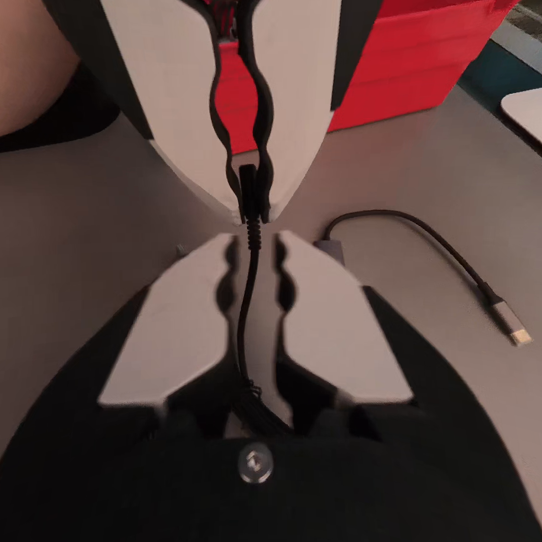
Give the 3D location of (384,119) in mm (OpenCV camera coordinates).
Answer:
(122, -165, 318)

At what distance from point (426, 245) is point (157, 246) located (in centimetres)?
21.4

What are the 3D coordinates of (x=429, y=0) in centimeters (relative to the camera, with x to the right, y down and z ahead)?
(16.6, -28.6, 30.5)

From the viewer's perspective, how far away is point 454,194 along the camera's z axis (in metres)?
0.272

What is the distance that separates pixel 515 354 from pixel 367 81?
0.239m

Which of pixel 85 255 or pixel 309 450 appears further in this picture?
pixel 85 255

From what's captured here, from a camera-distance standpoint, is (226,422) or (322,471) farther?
(226,422)

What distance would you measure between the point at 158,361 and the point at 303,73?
0.094 m

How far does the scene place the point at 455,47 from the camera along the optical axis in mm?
258

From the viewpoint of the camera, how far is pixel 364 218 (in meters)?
0.254

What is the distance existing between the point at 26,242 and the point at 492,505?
0.293 meters

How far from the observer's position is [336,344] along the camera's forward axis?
3.09 inches

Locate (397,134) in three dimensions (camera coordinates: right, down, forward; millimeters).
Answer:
(130, -142, 308)

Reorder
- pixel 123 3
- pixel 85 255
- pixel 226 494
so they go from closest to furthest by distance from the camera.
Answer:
pixel 226 494
pixel 123 3
pixel 85 255

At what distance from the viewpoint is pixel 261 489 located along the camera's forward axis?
4.9 centimetres

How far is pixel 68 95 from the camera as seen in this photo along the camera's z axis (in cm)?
28.4

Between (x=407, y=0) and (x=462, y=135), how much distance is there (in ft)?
0.556

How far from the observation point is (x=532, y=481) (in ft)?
0.575

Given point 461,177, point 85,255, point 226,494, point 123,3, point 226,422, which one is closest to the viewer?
point 226,494

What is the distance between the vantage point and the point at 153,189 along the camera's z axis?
0.258 meters

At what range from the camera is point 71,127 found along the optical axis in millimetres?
275

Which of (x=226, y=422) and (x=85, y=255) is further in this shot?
(x=85, y=255)
